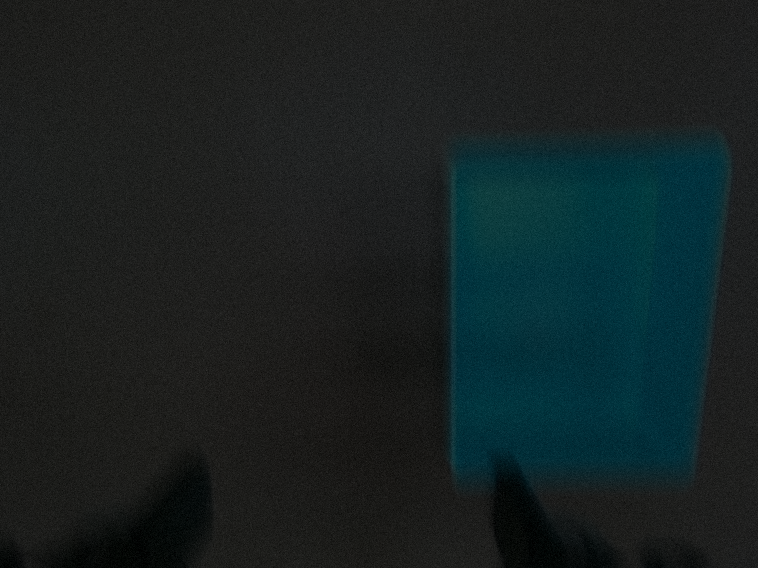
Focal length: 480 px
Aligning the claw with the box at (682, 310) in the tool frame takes 30.2 centimeters to the right and 1.5 centimeters up.
